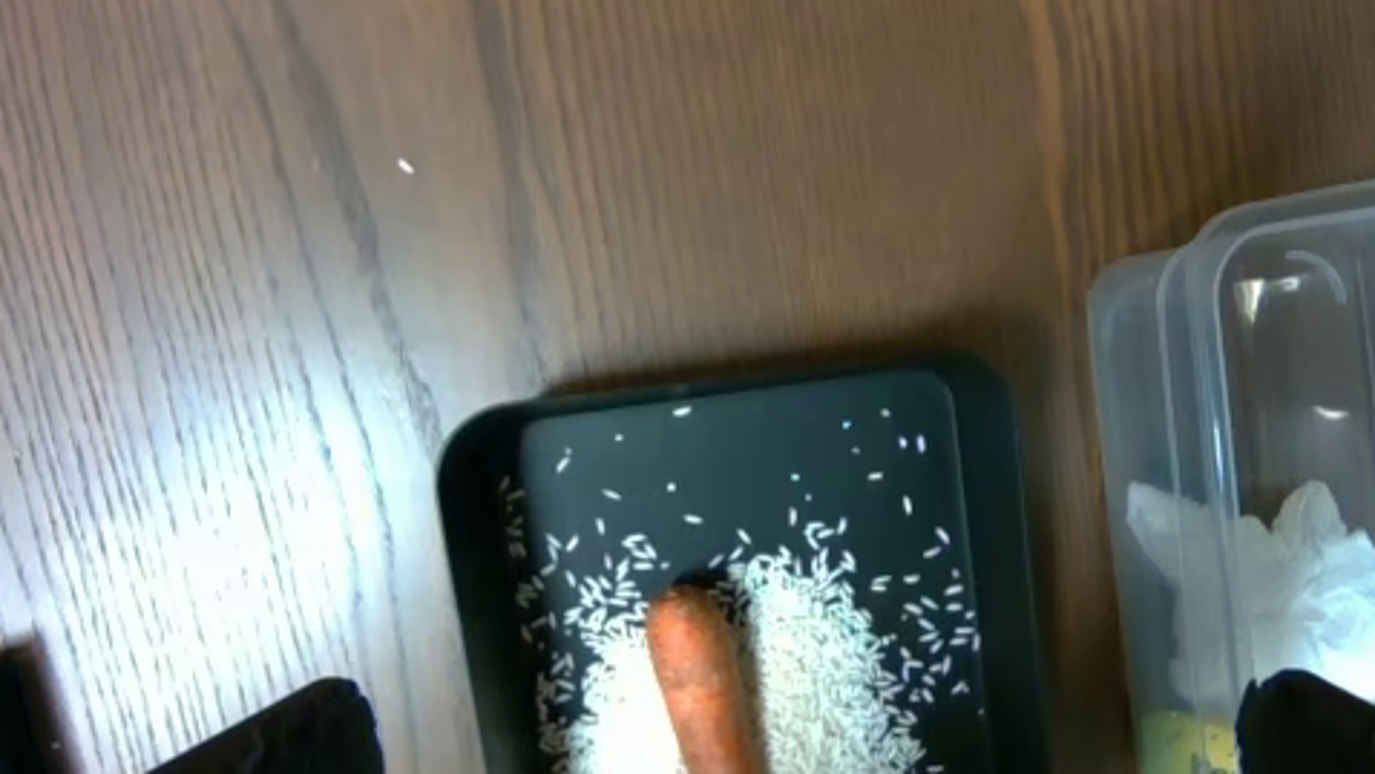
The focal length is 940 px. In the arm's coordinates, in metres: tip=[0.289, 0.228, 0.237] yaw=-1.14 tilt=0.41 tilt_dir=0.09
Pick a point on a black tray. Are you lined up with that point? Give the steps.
Black tray: pixel (775, 447)
Going straight down, the gripper lands at: (702, 438)
Error right in the image ≈ 0.026 m
Error up in the image ≈ -0.004 m
Image right, in the arm's axes = (cos(yaw), sin(yaw)) = (cos(-1.14), sin(-1.14)) = (0.418, -0.909)
Image up, in the arm's axes = (-sin(yaw), cos(yaw)) = (0.909, 0.418)
Move = error right × image right + error up × image up = 0.026 × (0.418, -0.909) + (-0.004) × (0.909, 0.418) = (0.007, -0.025) m
New position = tip + move = (0.289, 0.228) + (0.007, -0.025) = (0.296, 0.203) m
Distance to move = √(0.007² + (-0.025)²) = 0.026 m
Lined up (within 0.02 m)? 0.026 ≥ 0.02, so no
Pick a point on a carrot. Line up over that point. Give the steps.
Carrot: pixel (691, 648)
Going straight down, the gripper lands at: (702, 438)
Error right in the image ≈ -0.004 m
Error up in the image ≈ -0.070 m
Image right, in the arm's axes = (cos(yaw), sin(yaw)) = (cos(-1.14), sin(-1.14)) = (0.418, -0.909)
Image up, in the arm's axes = (-sin(yaw), cos(yaw)) = (0.909, 0.418)
Move = error right × image right + error up × image up = -0.004 × (0.418, -0.909) + (-0.070) × (0.909, 0.418) = (-0.065, -0.026) m
New position = tip + move = (0.289, 0.228) + (-0.065, -0.026) = (0.224, 0.202) m
Distance to move = √((-0.065)² + (-0.026)²) = 0.070 m
Already lined up (within 0.02 m)? 0.070 ≥ 0.02, so no
